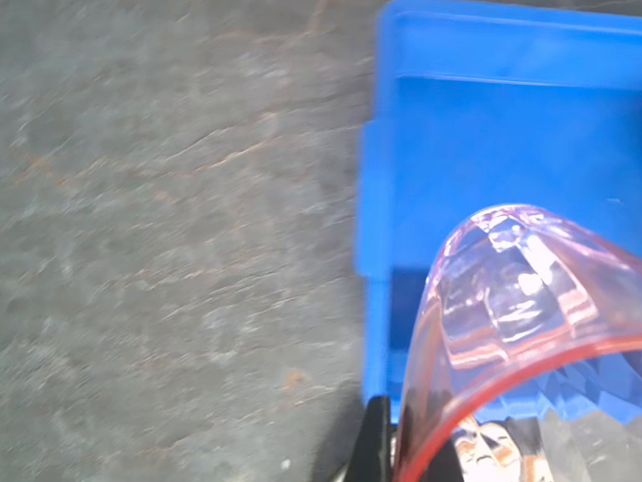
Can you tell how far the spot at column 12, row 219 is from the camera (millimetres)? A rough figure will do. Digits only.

381

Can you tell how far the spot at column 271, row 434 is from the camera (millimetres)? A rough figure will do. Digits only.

360

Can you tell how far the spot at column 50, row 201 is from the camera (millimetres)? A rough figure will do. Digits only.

378

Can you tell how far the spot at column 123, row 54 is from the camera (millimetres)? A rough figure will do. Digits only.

371

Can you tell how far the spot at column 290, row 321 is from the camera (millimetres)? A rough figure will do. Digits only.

358

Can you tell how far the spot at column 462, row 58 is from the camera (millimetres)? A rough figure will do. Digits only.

297

